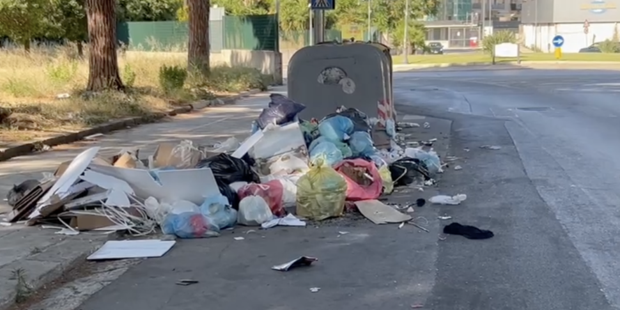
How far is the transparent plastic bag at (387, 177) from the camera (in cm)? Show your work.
Endpoints: (382, 164), (389, 193)
Physical size ~ 35.9 cm
Size in pixels = sqrt((389 - 382)**2 + (193 - 164)**2) = 30 px
Focal length ~ 750 px
Depth = focal length * physical size / size in pixels = 750 * 35.9 / 30 = 897.5 cm
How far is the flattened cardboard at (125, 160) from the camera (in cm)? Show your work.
Endpoints: (113, 164), (136, 164)
Physical size ~ 26.2 cm
Size in pixels = 136 - 113 = 23 px
Depth = focal length * physical size / size in pixels = 750 * 26.2 / 23 = 854.3 cm
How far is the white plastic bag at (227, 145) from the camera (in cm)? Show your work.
Endpoints: (212, 151), (238, 140)
Physical size ~ 39.7 cm
Size in pixels = sqrt((238 - 212)**2 + (151 - 140)**2) = 28 px
Depth = focal length * physical size / size in pixels = 750 * 39.7 / 28 = 1063.4 cm
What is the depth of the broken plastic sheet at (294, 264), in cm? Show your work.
Endpoints: (271, 269), (317, 258)
Physical size ~ 38.5 cm
Size in pixels = sqrt((317 - 271)**2 + (269 - 258)**2) = 47 px
Depth = focal length * physical size / size in pixels = 750 * 38.5 / 47 = 614.4 cm
